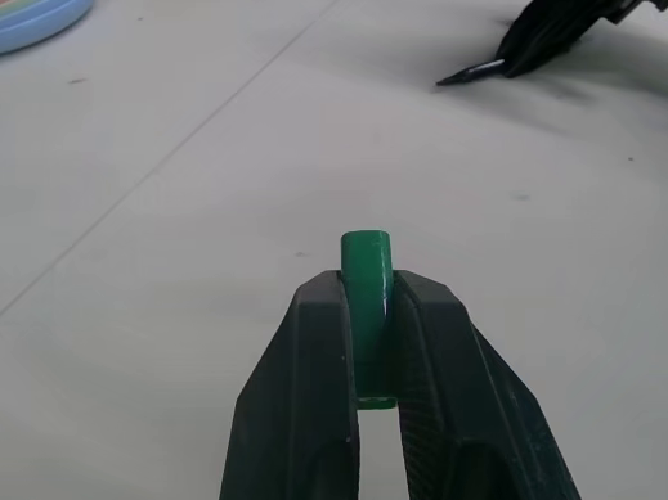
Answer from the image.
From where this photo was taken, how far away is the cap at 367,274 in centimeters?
9.1 cm
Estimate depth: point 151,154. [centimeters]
29.7 cm
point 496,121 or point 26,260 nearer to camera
point 26,260
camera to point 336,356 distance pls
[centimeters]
6.8 cm
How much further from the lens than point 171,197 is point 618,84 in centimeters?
4.7 cm
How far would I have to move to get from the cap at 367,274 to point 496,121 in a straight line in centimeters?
23.8 cm
